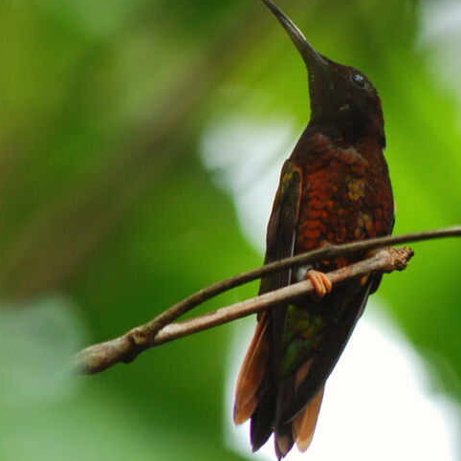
Q1. Grasp planning: width of the hummingbird at (x=310, y=223)? [mm]
A1. 32 millimeters

Q2. what is distance of the hummingbird at (x=310, y=223) to the camera
[mm]
A2. 360 millimeters

